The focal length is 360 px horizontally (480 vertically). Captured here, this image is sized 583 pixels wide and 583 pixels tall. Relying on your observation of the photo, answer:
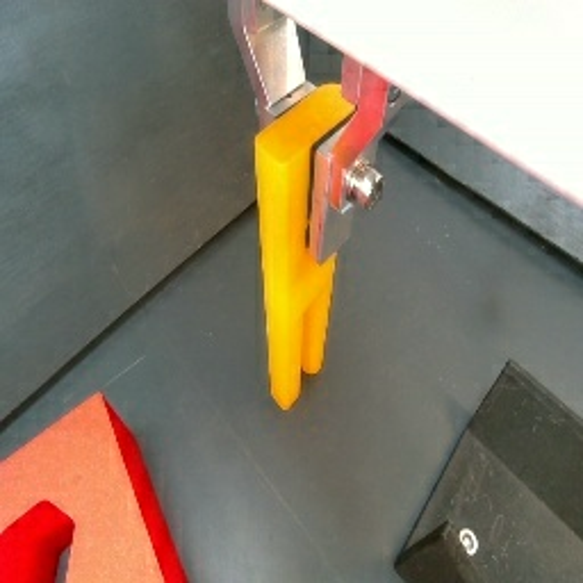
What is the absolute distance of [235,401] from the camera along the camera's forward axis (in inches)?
9.23

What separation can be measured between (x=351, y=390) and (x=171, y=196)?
0.17 m

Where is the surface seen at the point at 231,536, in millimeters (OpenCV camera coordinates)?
(-30, 102, 199)

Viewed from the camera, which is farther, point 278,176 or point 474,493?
point 474,493

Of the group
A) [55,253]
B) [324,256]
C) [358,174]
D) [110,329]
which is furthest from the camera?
[110,329]

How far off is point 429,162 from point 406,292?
11.5 cm

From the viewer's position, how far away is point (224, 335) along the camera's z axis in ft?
0.84

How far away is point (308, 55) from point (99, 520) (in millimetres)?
314

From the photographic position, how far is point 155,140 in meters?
0.26

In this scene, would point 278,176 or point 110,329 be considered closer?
point 278,176

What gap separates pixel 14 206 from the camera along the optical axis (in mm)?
221

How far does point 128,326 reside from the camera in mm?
260

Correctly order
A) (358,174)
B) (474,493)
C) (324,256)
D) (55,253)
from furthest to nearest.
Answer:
(55,253)
(474,493)
(324,256)
(358,174)

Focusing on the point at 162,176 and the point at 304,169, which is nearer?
the point at 304,169

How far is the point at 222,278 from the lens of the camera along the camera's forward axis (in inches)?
11.01

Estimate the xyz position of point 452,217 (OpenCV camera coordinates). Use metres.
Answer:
(0.144, -0.049, 0.306)

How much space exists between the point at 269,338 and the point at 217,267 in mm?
110

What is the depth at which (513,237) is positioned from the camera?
0.968 feet

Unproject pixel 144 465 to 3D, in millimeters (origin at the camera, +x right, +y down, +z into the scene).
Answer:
(-84, 77, 212)

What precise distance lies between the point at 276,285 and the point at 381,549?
5.07 inches

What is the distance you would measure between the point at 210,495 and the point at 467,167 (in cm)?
28.5

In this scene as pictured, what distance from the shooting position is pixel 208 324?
10.28 inches

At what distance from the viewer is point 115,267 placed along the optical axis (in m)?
0.25
